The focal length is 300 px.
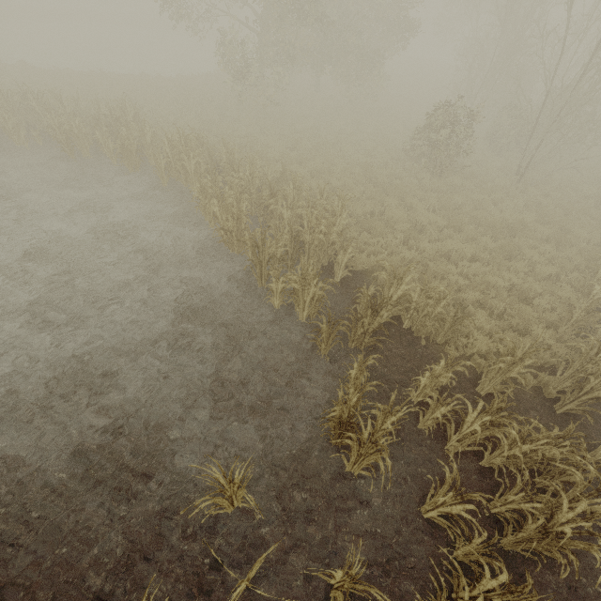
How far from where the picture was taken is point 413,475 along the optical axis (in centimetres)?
541

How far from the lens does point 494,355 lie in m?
7.51

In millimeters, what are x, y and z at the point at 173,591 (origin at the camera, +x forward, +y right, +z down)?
(4113, -1742, 3978)

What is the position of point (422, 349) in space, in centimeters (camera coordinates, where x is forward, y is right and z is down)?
(743, 301, 122)

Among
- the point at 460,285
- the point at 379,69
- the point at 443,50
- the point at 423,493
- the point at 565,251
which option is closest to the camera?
the point at 423,493

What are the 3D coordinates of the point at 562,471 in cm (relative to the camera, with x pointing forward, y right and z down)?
(502, 437, 286)

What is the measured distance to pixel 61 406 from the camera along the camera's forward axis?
5719mm

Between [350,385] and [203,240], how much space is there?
664cm

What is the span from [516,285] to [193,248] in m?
10.2

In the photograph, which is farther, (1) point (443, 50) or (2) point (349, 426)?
(1) point (443, 50)

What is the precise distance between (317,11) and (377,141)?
669cm

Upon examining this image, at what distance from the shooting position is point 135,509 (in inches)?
185

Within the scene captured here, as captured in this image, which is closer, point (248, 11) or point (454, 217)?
point (454, 217)

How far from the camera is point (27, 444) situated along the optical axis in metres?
5.21

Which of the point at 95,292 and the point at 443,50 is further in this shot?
the point at 443,50

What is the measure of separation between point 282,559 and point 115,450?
332 centimetres

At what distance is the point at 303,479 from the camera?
5.21 m

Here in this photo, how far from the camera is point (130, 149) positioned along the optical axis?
477 inches

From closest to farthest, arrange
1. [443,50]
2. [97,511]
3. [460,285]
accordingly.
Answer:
[97,511], [460,285], [443,50]

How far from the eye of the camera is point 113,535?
446 centimetres
